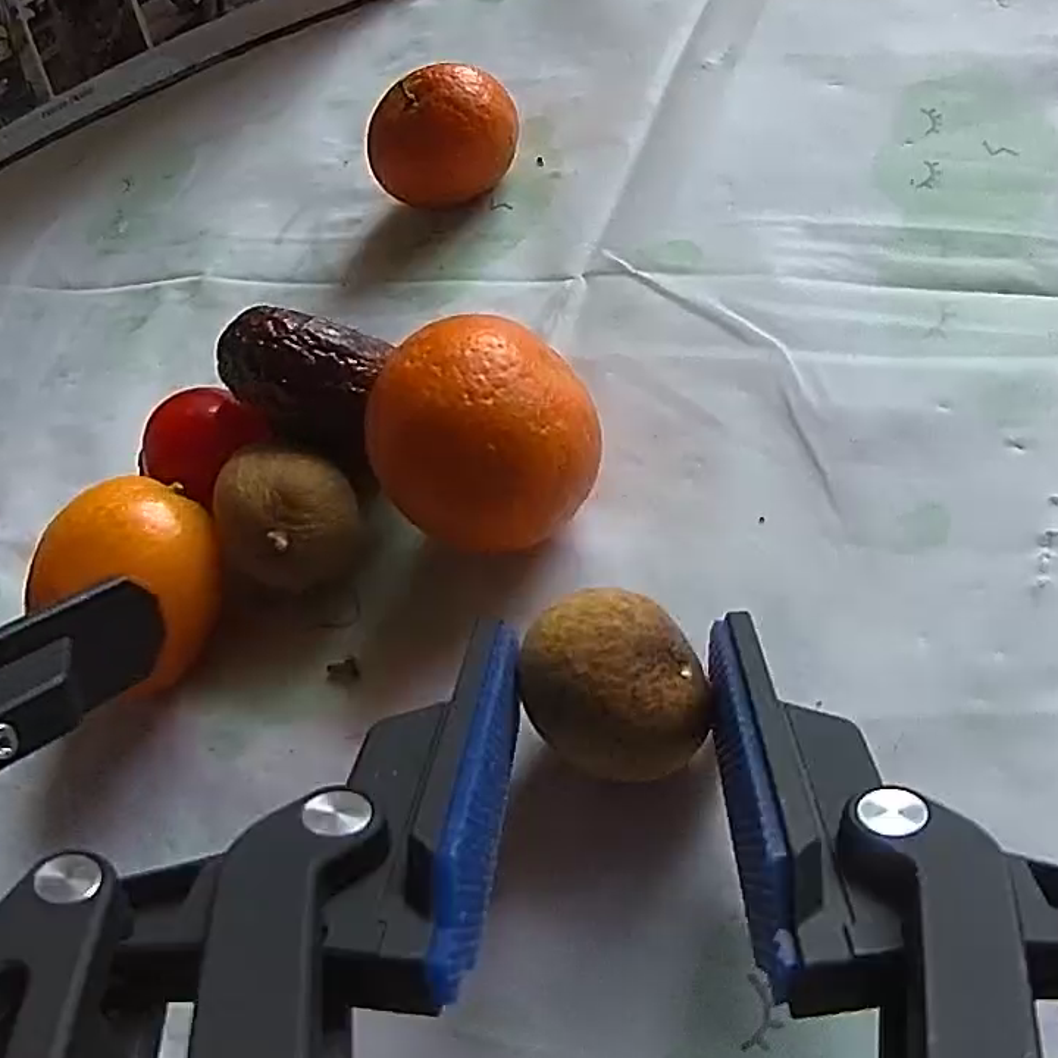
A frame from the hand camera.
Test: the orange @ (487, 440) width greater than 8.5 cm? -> No
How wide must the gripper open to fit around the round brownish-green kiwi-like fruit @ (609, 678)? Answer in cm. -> 2.3 cm
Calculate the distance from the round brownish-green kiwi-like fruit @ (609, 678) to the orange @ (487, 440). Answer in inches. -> 1.7 in
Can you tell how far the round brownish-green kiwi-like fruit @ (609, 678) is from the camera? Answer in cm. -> 11.0 cm
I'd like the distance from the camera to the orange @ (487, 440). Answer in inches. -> 5.3 in
